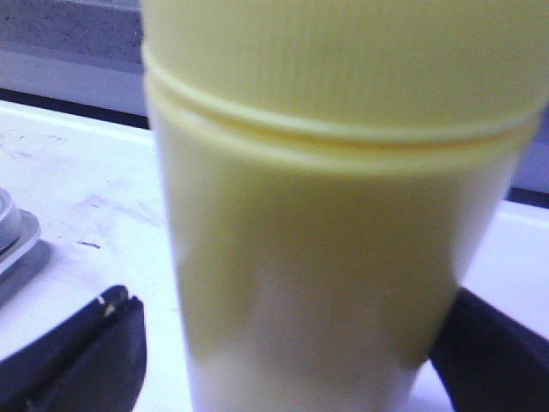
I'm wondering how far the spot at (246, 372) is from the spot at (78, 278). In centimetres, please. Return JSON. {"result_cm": 15.6}
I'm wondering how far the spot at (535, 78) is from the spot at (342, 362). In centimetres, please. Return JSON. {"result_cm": 6.7}
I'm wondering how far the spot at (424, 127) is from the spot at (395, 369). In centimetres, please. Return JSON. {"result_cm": 5.8}
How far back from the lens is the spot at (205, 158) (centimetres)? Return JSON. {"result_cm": 7.8}
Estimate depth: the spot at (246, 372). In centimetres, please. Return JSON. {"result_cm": 9.7}
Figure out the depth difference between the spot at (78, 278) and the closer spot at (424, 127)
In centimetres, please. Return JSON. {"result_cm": 14.5}
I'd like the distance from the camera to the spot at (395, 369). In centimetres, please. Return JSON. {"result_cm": 9.9}
